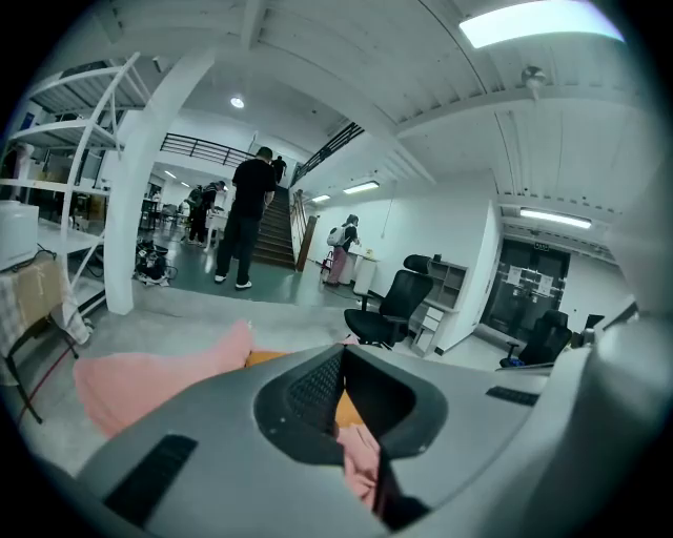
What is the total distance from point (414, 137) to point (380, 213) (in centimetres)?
181.1

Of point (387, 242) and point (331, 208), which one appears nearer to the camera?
point (387, 242)

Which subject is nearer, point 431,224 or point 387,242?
point 431,224

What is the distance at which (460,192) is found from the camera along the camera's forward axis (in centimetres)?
200.0

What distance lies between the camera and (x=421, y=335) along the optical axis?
6.144 ft

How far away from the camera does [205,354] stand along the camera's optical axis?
33.4cm

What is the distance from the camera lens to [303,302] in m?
1.845

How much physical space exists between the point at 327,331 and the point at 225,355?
1562mm

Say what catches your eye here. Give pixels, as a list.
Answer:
- pink cloth [158,371]

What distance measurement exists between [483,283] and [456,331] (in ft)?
3.406

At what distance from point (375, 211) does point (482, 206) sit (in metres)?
2.204

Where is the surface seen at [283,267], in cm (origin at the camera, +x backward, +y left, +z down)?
(-327.7, 119.2, -1.7)

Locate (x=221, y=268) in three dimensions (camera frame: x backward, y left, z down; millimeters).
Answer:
(-1507, 1290, 3)

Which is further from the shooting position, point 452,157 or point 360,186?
point 360,186

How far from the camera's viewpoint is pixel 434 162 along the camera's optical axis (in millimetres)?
2050

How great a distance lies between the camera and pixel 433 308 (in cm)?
178.0

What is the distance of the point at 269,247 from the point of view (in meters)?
3.432

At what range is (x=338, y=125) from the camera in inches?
198.54
